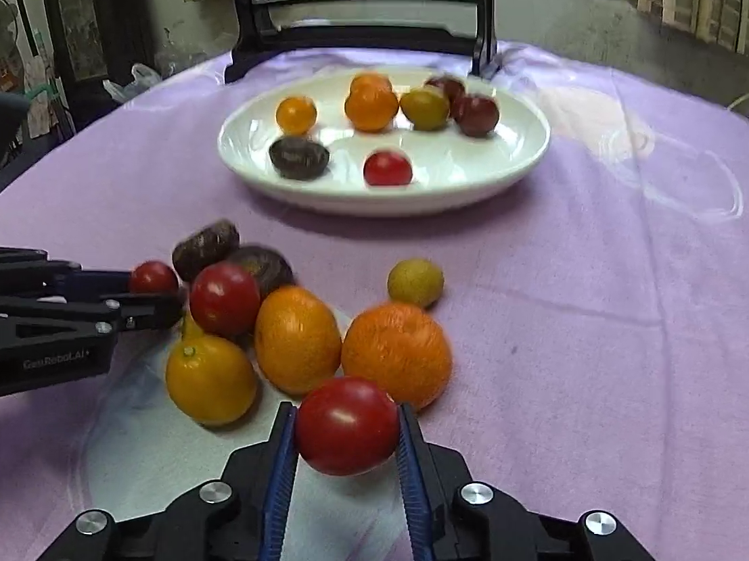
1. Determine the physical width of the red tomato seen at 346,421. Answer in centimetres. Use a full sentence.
The span of the red tomato seen at 346,421 from edge to edge is 2.7 centimetres.
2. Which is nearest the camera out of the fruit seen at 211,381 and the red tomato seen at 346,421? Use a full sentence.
Comparing how far the fruit seen at 211,381 and the red tomato seen at 346,421 are from the camera, the nearer is the red tomato.
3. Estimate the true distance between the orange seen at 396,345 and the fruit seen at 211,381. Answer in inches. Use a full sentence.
The 3D distance between the orange seen at 396,345 and the fruit seen at 211,381 comes to 2.8 inches.
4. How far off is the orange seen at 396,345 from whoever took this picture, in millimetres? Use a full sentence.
The orange seen at 396,345 is at a depth of 153 millimetres.
